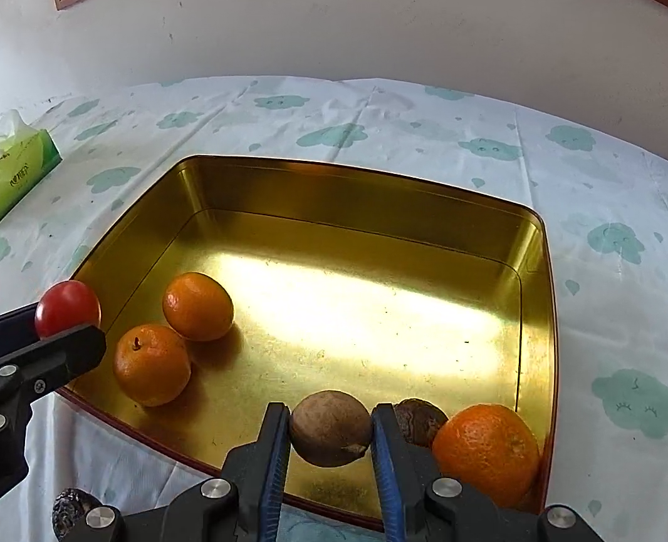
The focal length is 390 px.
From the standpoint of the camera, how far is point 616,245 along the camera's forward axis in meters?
0.25

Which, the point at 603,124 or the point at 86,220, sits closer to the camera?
the point at 86,220

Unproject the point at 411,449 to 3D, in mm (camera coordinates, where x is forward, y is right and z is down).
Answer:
(93, 21, 47)

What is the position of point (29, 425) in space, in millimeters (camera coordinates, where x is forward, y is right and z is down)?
(165, -184, 87)

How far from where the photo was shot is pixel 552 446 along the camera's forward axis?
0.358 ft

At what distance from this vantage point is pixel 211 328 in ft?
0.62

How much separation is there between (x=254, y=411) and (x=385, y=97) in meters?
0.38

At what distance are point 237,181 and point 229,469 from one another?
0.689ft

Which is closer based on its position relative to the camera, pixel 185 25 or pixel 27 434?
pixel 27 434

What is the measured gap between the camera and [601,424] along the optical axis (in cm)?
15.7

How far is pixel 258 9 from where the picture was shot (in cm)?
53.3

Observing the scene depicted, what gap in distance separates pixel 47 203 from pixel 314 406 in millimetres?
392

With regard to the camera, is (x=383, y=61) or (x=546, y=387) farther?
(x=383, y=61)

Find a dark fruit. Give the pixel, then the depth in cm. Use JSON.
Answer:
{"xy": [419, 421], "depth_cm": 13.9}

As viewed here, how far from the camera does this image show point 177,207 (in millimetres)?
258

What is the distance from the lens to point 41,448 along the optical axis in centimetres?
15.5

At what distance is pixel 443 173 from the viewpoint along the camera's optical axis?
0.31m

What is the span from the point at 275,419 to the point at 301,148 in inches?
11.32

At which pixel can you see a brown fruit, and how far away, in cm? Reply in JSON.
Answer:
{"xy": [331, 427], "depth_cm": 10.4}
